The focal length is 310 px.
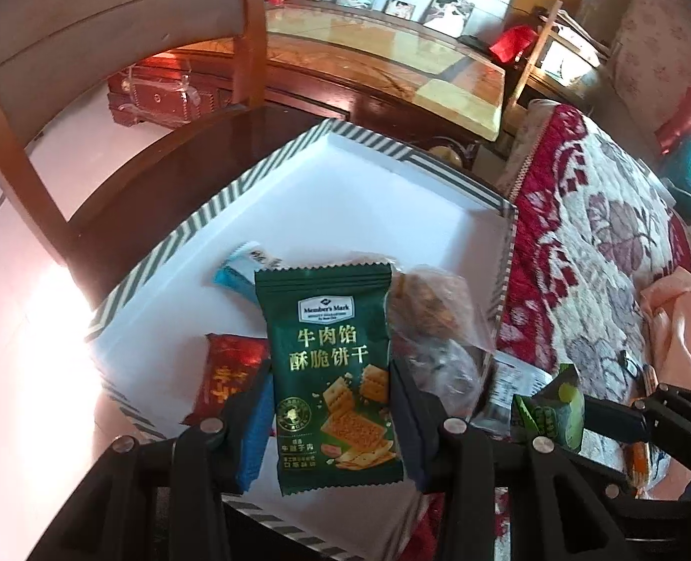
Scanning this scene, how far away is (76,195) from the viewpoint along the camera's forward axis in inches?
29.61

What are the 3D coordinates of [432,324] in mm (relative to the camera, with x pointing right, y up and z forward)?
(49, -24, 166)

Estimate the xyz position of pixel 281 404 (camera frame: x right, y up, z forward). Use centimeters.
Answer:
(-2.3, -4.6, 10.4)

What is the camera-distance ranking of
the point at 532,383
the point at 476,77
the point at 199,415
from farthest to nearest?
1. the point at 476,77
2. the point at 532,383
3. the point at 199,415

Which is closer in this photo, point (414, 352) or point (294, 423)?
point (294, 423)

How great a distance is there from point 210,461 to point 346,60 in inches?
25.61

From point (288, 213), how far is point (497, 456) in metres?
0.234

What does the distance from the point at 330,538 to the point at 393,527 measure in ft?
0.122

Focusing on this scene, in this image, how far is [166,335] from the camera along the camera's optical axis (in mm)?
179

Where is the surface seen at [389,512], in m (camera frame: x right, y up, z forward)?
(0.028, -0.136, 0.141)

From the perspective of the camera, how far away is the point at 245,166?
29.5cm

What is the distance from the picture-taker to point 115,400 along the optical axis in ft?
0.391

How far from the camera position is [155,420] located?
0.147 m

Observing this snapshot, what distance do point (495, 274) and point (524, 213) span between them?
0.639ft

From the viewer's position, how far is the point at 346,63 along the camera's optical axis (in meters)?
0.480

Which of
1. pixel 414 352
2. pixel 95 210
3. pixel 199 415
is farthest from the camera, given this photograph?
pixel 95 210

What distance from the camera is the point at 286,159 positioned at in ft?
0.884

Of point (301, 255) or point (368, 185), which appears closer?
point (301, 255)

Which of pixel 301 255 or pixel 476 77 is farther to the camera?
pixel 476 77

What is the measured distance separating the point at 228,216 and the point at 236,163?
0.098 m

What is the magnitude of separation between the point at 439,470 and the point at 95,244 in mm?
303

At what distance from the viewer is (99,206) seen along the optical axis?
0.231m

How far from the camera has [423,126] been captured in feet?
1.704
